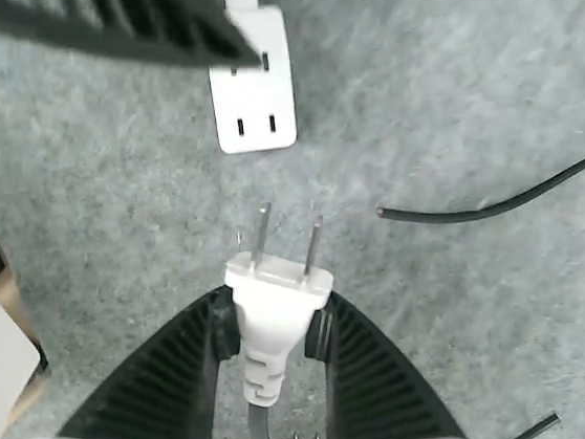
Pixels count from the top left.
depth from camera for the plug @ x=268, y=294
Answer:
4.7 inches.
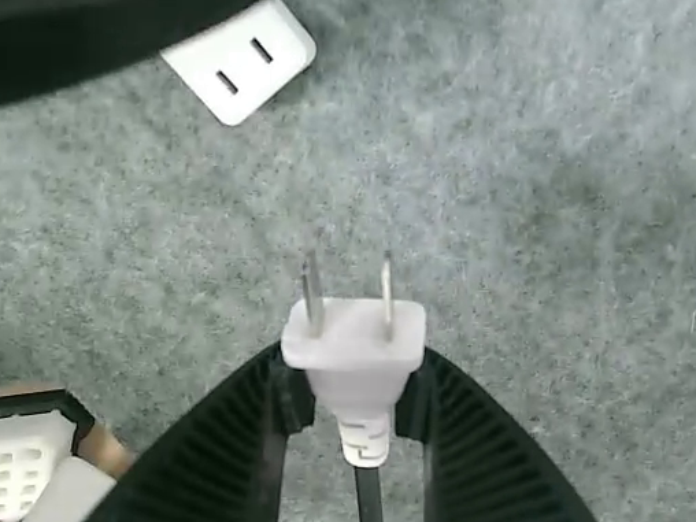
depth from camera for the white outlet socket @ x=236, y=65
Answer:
6.6 inches.
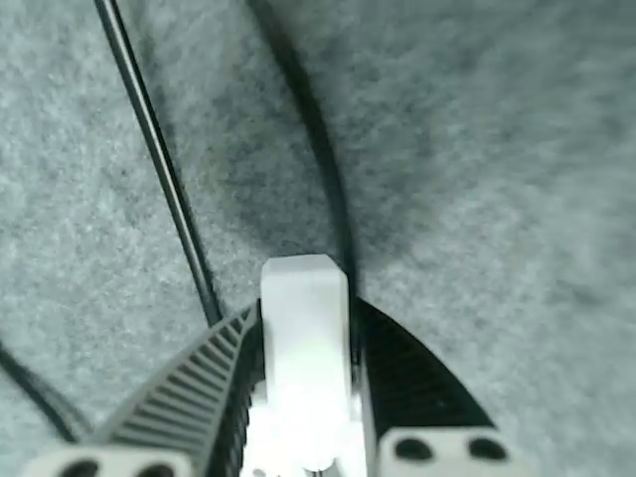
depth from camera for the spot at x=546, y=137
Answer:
4.4 inches.
